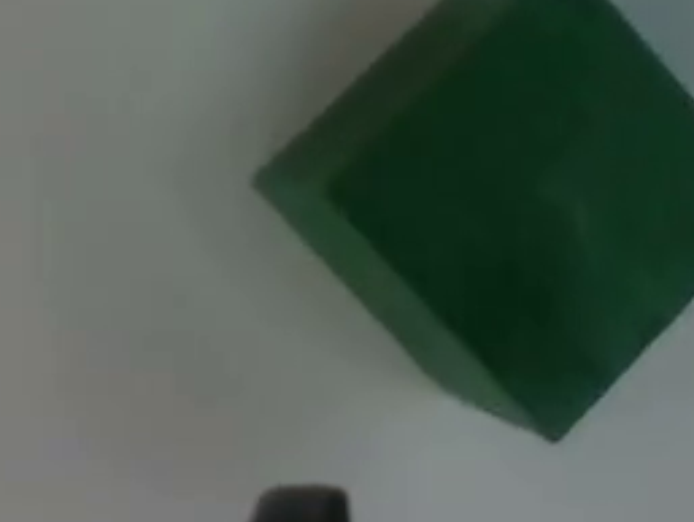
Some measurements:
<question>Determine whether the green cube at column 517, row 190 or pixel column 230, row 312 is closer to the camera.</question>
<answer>the green cube at column 517, row 190</answer>
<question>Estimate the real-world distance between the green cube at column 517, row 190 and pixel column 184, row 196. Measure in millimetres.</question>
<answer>61 millimetres</answer>
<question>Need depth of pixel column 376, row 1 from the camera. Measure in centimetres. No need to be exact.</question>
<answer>27 centimetres</answer>
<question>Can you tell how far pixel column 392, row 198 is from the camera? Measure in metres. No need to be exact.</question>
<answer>0.22 metres</answer>
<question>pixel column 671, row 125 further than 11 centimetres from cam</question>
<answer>yes</answer>
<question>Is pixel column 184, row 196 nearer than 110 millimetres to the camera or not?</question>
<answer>no</answer>
